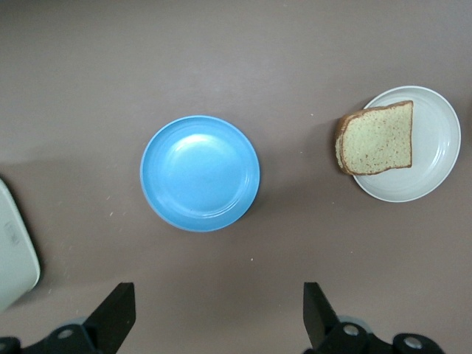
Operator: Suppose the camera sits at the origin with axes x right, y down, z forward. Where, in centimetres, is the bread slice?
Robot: 22.1, -5.7, 46.8
